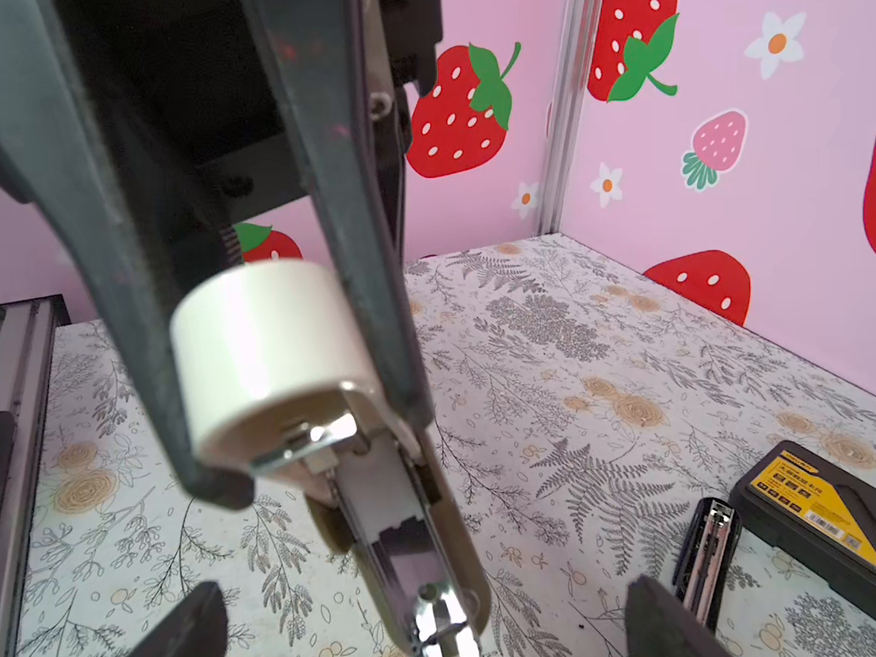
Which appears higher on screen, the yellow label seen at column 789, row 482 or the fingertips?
The yellow label seen at column 789, row 482.
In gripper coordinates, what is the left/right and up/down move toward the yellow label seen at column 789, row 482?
263 mm to the right; 172 mm down.
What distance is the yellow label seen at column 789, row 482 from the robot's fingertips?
379 mm.
